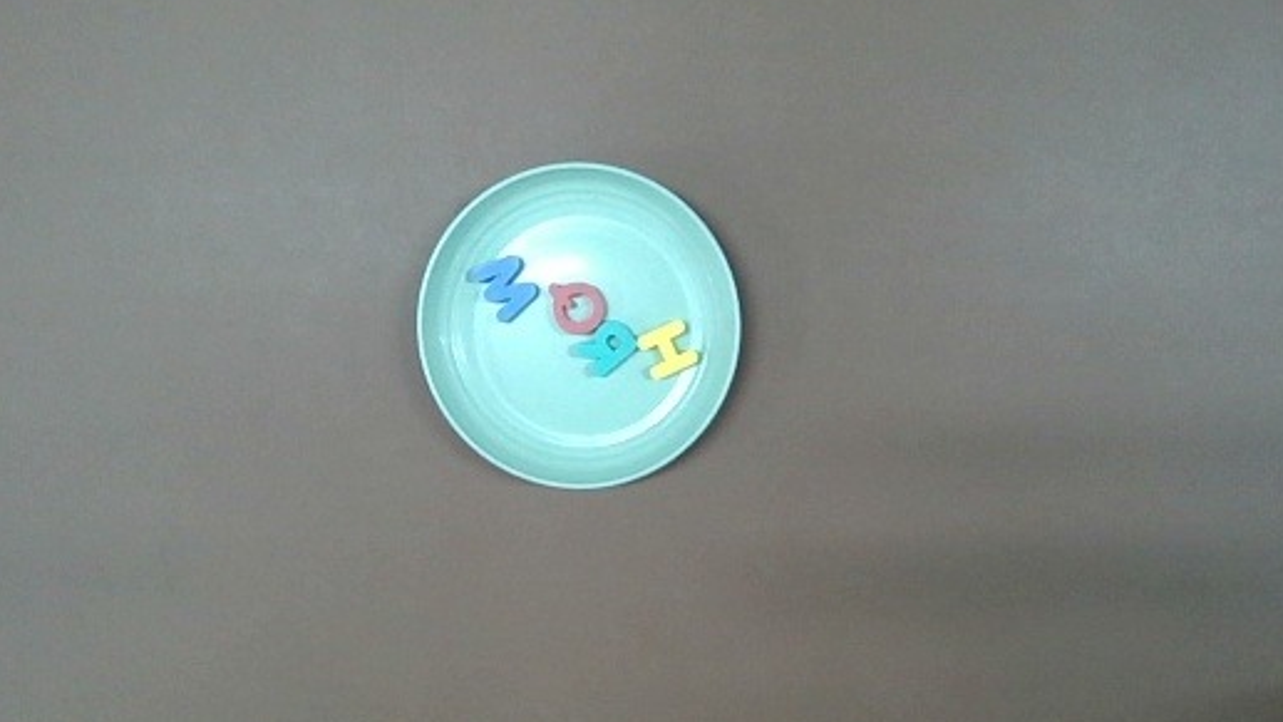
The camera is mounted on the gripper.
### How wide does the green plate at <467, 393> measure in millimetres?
200

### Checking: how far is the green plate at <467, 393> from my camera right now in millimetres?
613

